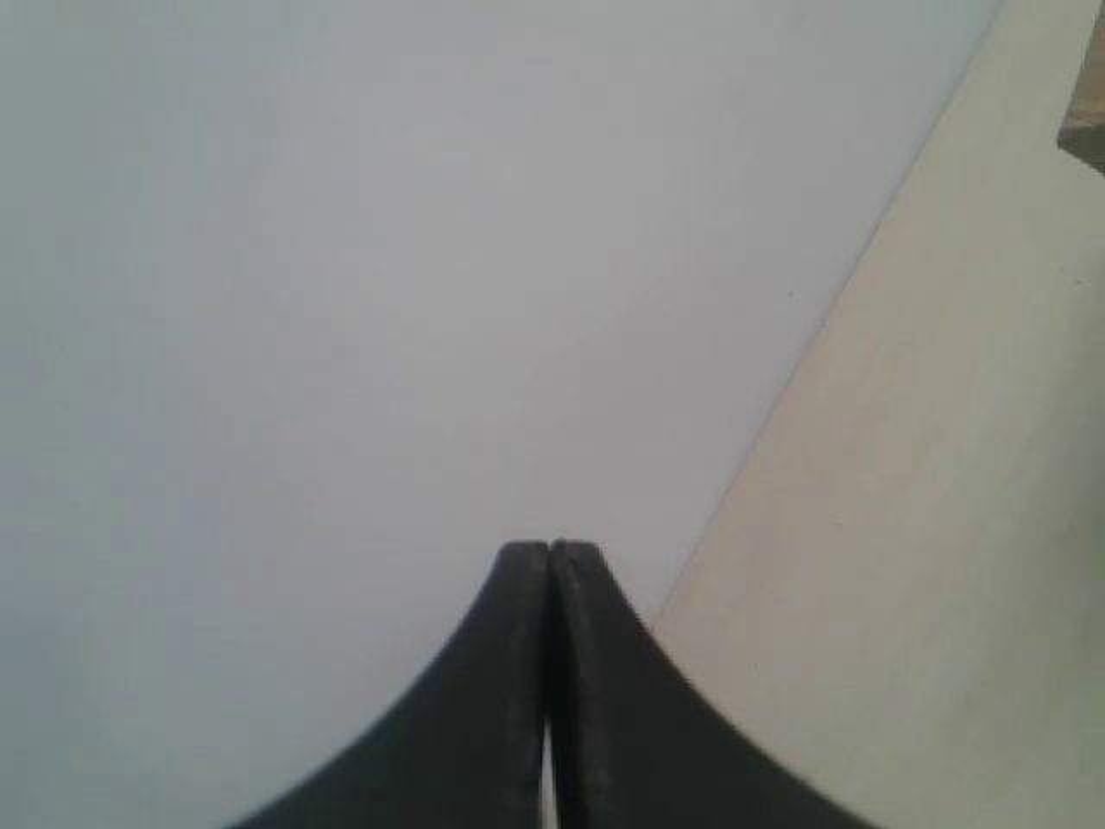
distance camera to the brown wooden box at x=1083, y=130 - 0.267 m.
